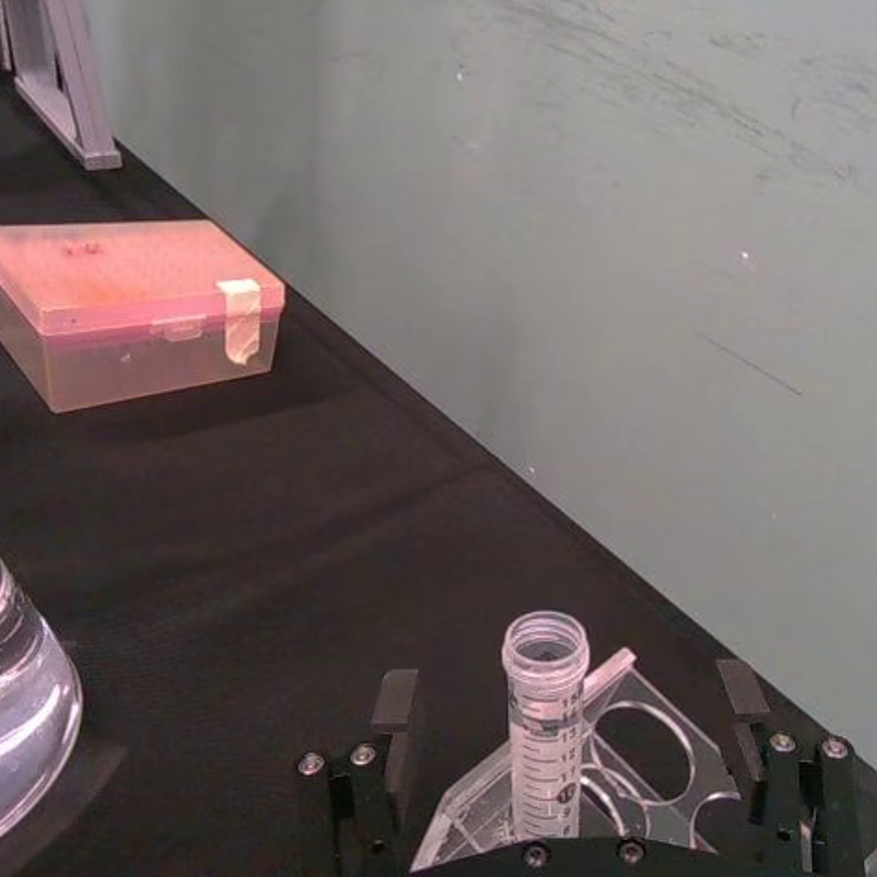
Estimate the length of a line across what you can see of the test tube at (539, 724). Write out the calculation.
True size ≈ 1.6 cm
Edges: (508, 724), (583, 724)
Size in pixels = 583 - 508 = 75 px
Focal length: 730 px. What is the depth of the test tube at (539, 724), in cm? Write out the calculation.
Depth = focal length × true size / size in pixels = 730 × 1.6 / 75 = 15.6 cm
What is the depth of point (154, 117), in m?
1.230
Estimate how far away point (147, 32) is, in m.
1.165
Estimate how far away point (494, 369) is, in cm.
87.8
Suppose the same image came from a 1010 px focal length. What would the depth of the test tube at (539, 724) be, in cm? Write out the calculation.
Depth = focal length × true size / size in pixels = 1010 × 1.6 / 75 = 21.5 cm
